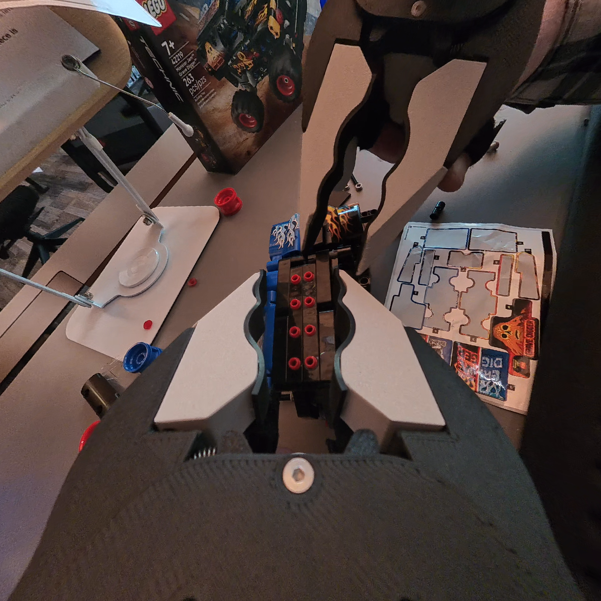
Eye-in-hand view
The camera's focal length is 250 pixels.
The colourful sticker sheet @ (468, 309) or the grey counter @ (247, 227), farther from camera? The grey counter
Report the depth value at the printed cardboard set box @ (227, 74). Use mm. About 312 mm
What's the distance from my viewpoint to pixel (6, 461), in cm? About 27 cm
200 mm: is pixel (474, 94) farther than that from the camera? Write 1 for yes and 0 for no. 0
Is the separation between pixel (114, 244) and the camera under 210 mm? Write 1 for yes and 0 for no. 0
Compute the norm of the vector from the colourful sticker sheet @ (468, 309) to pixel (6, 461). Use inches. About 19 in
